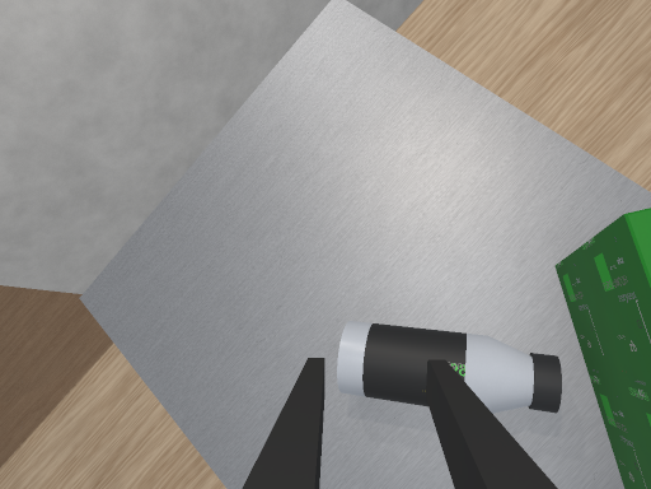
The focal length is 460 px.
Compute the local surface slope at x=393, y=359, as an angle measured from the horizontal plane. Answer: 8°
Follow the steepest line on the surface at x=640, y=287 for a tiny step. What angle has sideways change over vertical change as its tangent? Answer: 0°
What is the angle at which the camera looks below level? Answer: 70°
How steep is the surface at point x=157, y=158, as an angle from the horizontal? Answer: 90°
